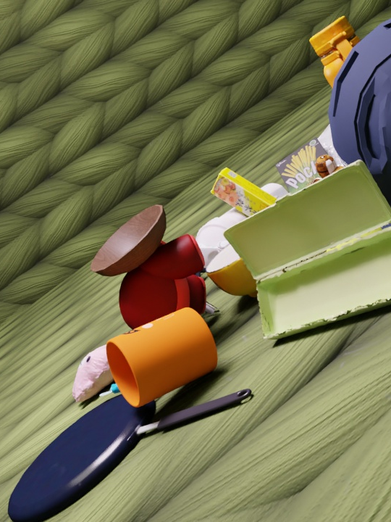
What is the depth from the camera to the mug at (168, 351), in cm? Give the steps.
Edge pixels: (113, 379), (211, 332)
True size across the line of sight: about 12.0 cm
Size in the image = sqrt((211 - 113)^2 + (379 - 332)^2) = 109 px
Focal length: about 660 px
Depth = focal length * true size / size in the image = 660 * 12.0 / 109 = 72.7 cm
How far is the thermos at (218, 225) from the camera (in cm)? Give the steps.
Edge pixels: (202, 256), (281, 185)
True size across the line of sight: about 17.4 cm
Size in the image = sqrt((281 - 202)^2 + (256 - 185)^2) = 106 px
Depth = focal length * true size / size in the image = 660 * 17.4 / 106 = 108.3 cm
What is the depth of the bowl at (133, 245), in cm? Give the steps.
Edge pixels: (162, 206), (96, 273)
True size across the line of sight: about 11.7 cm
Size in the image = sqrt((162 - 96)^2 + (273 - 206)^2) = 94 px
Depth = focal length * true size / size in the image = 660 * 11.7 / 94 = 82.1 cm
